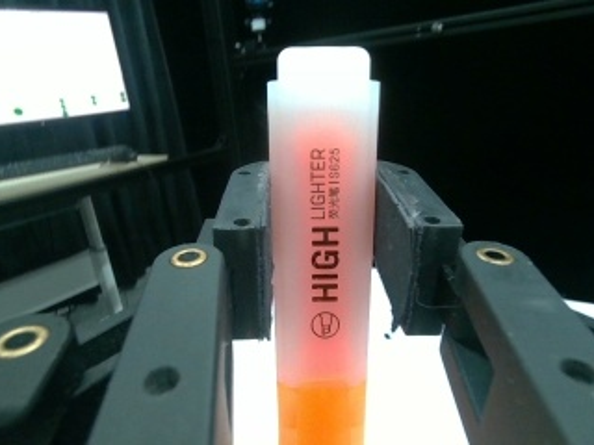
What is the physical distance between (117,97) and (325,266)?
5.211ft

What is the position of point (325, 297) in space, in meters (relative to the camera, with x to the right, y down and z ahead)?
(0.007, 0.019, 0.101)

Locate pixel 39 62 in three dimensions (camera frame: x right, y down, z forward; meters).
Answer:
(-0.827, -0.517, 1.292)

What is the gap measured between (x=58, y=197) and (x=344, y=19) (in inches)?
33.12

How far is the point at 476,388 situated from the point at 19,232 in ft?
5.574

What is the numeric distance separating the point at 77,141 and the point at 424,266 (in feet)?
6.387

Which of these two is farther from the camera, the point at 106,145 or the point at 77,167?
the point at 106,145

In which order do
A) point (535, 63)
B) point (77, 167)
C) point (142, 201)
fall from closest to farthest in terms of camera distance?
point (535, 63), point (77, 167), point (142, 201)

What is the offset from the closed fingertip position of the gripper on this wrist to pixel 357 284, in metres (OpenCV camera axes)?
(0.010, 0.020, -0.006)

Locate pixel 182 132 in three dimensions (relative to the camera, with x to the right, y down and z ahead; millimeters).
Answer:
(-398, -314, 1406)

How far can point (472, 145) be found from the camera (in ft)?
2.932

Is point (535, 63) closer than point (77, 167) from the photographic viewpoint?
Yes

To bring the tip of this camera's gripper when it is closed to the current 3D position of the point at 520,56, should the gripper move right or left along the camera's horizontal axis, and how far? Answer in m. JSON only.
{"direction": "right", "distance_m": 0.441}

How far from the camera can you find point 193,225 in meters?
2.343

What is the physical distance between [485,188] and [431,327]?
3.003 feet

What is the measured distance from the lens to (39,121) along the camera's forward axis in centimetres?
133.0

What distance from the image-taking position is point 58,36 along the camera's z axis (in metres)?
1.309

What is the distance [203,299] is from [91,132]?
1979 millimetres

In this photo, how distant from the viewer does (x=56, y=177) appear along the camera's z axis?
116.0 centimetres

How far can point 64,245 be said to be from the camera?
157.1 centimetres

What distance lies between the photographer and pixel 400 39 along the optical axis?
0.919 metres

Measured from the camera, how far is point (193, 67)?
130.7 cm

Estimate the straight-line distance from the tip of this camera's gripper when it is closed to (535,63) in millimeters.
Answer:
876

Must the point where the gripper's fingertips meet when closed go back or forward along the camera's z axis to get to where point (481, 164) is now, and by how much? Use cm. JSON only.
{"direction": "forward", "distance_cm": 78.6}

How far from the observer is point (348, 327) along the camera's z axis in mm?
103

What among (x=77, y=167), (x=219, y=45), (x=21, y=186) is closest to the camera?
(x=21, y=186)

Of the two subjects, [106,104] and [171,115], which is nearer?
[106,104]
